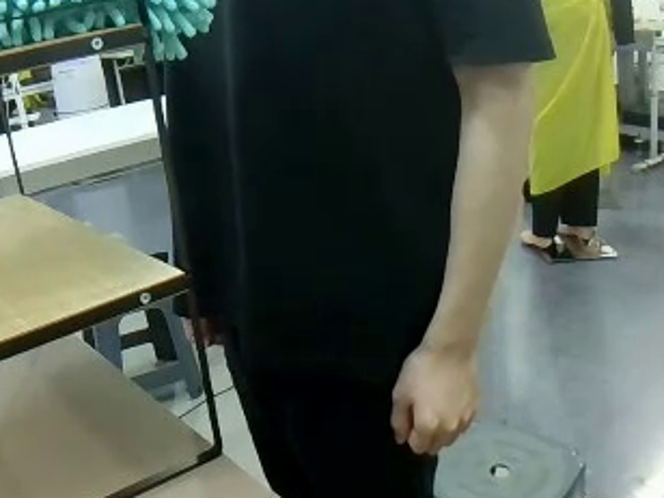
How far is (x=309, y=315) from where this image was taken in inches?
29.01

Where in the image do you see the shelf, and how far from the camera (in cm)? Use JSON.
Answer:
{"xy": [9, 279], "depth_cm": 57.9}

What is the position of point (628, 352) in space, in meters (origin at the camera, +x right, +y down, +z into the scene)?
(0.915, 0.297, 2.251)

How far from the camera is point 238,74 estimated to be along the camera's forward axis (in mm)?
690

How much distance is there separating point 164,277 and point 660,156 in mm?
4158

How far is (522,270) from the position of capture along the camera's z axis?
114.66 inches

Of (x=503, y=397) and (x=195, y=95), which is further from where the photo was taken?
(x=503, y=397)

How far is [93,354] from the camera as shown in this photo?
0.801 m

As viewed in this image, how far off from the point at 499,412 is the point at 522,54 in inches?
62.20

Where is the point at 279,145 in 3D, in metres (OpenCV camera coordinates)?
(-0.046, -0.092, 0.687)

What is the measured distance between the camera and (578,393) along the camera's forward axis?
207.4cm

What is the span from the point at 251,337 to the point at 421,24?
0.357m

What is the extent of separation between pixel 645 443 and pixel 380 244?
144.2cm

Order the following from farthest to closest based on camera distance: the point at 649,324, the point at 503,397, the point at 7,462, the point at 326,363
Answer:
1. the point at 649,324
2. the point at 503,397
3. the point at 326,363
4. the point at 7,462

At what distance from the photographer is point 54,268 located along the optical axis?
0.595m

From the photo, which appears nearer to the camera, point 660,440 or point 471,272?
point 471,272

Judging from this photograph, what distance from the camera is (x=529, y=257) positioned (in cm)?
301.3

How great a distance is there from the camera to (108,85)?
5.757 meters
